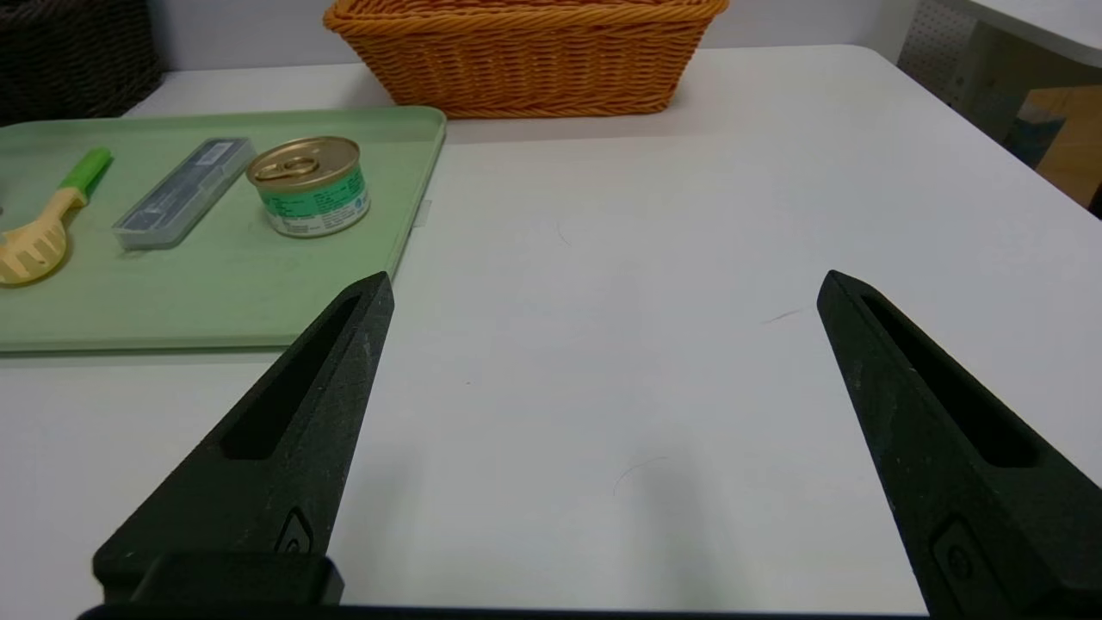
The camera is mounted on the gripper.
estimated 3D distance, the tray at [215, 293] to the can at [309, 185]: 7.7 cm.
gripper opening for the can: 5.8 cm.
